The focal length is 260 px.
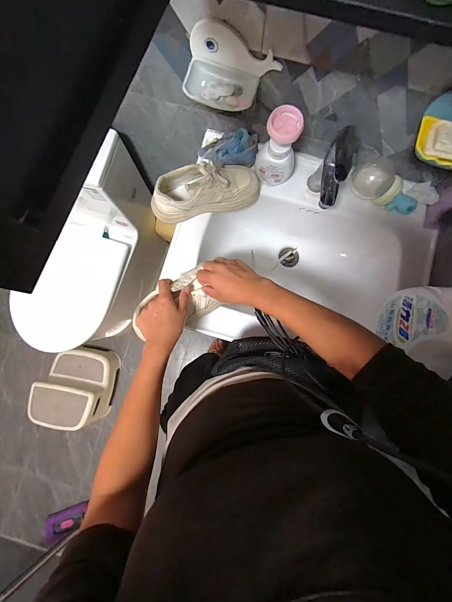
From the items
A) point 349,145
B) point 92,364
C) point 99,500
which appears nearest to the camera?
point 99,500

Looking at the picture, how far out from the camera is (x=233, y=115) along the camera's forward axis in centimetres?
56.0

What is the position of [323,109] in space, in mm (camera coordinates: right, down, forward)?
(186, -366, 491)

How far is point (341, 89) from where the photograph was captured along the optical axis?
0.452 meters

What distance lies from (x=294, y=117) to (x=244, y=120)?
14.3 centimetres

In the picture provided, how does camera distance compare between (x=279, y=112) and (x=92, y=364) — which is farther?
(x=92, y=364)

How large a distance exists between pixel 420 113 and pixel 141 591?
0.708 metres

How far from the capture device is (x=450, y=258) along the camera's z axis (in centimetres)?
54.2

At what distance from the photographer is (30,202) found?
8.11 inches

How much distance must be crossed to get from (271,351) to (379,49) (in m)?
0.486

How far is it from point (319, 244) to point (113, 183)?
0.584 m

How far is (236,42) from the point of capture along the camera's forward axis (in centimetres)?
41.6

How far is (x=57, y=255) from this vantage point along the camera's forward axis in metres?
0.886

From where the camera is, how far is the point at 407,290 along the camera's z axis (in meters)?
0.515

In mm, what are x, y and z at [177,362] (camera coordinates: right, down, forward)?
(-238, 301, 1267)

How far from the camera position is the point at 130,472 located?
33.5 centimetres

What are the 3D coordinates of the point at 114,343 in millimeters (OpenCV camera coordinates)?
(-559, 214, 1300)

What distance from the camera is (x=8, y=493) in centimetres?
116.1

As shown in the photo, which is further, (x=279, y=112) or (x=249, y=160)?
(x=249, y=160)

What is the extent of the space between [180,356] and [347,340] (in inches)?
40.44

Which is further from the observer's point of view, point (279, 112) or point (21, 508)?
point (21, 508)

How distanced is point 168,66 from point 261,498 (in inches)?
26.80

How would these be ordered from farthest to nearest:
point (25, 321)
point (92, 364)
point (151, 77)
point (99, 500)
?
1. point (92, 364)
2. point (25, 321)
3. point (151, 77)
4. point (99, 500)
